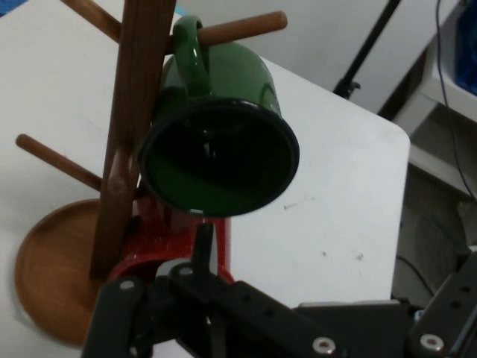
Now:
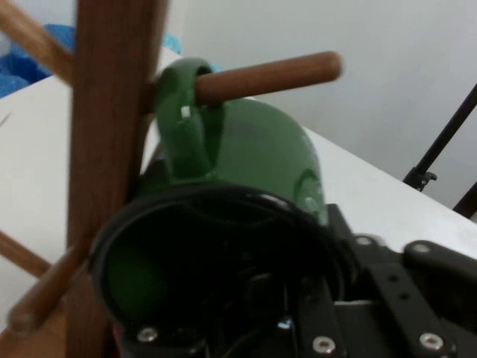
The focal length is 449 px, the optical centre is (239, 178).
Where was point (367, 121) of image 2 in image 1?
[299, 38]
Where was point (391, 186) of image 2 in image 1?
[323, 96]
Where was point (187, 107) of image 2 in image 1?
[195, 50]
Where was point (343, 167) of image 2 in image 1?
[283, 83]
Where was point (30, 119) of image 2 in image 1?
[1, 59]
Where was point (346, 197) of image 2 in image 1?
[286, 108]
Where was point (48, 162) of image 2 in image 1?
[28, 97]
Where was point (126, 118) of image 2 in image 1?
[155, 59]
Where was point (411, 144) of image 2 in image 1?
[339, 57]
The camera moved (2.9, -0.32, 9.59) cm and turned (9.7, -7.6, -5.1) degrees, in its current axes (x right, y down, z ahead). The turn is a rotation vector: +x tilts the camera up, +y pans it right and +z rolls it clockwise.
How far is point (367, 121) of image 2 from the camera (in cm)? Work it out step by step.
Match in image 1: (299, 38)
Lens distortion: small
With the camera's turn undone = (299, 38) rotated by (-9.7, 7.6, 5.1) degrees = (367, 124)
Shift in y = 124 - 121 = 3 px, too small to triangulate
Depth by eye ≈ 104.4 cm
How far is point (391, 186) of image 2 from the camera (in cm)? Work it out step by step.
Match in image 1: (323, 96)
Lens distortion: small
With the camera's turn undone = (323, 96) rotated by (-9.7, 7.6, 5.1) degrees = (389, 182)
Shift in y = 182 - 186 = -4 px, too small to triangulate
Depth by eye ≈ 57.7 cm
